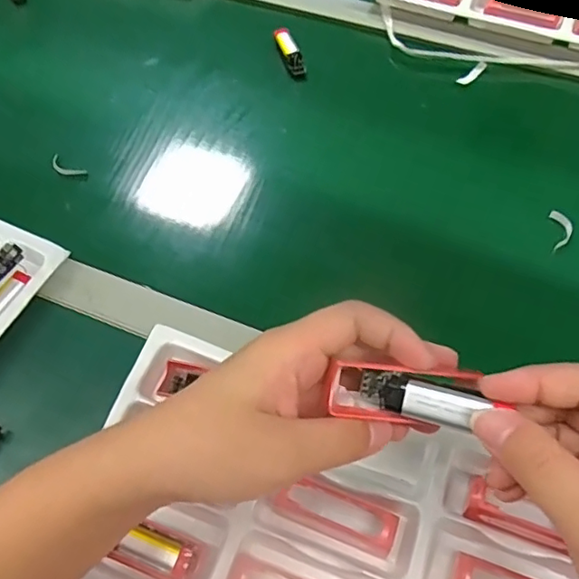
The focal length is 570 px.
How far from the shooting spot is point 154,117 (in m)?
1.000

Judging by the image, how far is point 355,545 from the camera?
1.166 ft

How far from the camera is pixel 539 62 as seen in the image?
62.4 centimetres

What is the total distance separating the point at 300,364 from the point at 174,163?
0.940 m

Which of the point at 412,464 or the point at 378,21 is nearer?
the point at 412,464

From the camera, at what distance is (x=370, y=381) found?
272 mm

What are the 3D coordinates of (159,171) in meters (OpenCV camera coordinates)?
(-0.259, -0.236, 1.131)

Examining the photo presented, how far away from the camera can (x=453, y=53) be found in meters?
0.631

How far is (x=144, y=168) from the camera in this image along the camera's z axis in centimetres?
109.7

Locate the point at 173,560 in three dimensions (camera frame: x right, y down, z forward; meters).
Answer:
(-0.072, 0.169, 0.353)

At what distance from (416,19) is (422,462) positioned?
1.694 ft

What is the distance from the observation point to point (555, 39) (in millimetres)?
627

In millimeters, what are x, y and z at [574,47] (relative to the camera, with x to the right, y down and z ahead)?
(314, -267, 624)

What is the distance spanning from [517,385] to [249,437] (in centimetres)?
11.9

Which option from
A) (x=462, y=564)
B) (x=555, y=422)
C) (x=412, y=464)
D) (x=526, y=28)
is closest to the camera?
(x=555, y=422)

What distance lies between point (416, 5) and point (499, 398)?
0.566 meters

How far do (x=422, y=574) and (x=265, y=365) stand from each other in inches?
7.45

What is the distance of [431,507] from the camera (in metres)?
0.363

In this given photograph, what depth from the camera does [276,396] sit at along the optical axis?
0.847ft

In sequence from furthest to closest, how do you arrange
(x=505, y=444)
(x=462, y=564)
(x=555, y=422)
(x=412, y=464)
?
(x=412, y=464) → (x=462, y=564) → (x=555, y=422) → (x=505, y=444)

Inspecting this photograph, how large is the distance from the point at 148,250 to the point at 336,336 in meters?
0.938

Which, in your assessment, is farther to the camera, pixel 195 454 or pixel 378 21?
pixel 378 21
